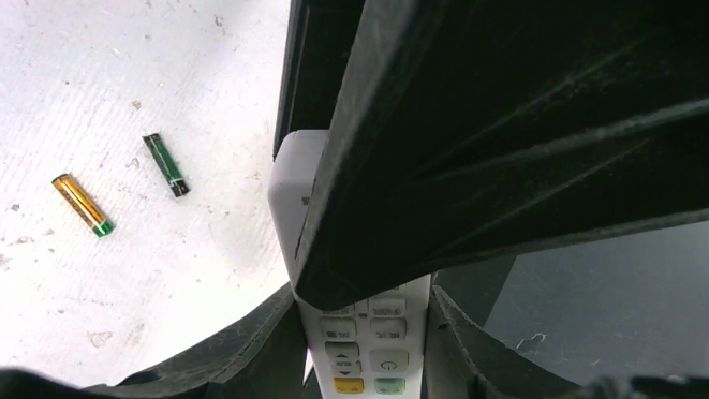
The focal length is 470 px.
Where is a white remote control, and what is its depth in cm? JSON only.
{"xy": [364, 337], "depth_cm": 13.0}
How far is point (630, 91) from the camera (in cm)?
6.0
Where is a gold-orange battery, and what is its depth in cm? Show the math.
Position in the image: (68, 187)
Opposite edges: (59, 176), (106, 233)
Apparent size = √((106 − 59)² + (233 − 176)²) = 74 px
Real size ≈ 4.3 cm
Distance = focal length × real size ÷ apparent size = 470 × 4.3 ÷ 74 = 27.3 cm
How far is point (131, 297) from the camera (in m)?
0.31
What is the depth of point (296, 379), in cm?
11.4
